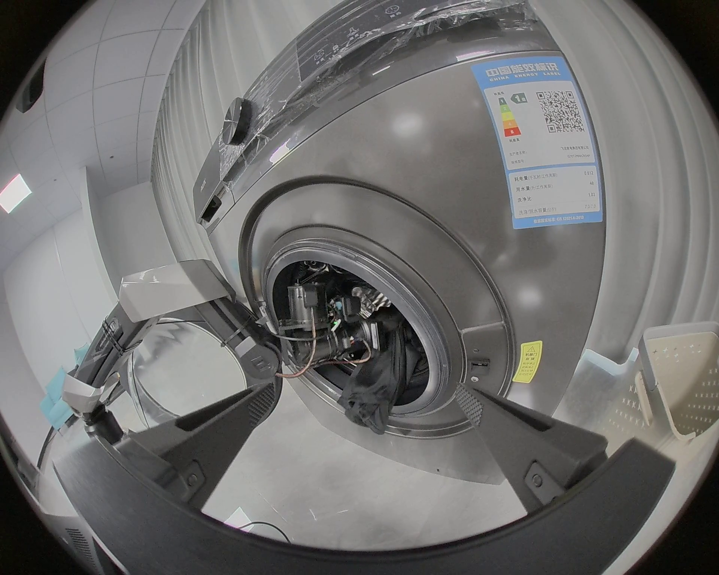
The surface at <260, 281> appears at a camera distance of 32.8 cm.
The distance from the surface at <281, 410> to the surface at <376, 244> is 90.3 cm.
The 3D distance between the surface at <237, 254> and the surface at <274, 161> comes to 20.8 cm.
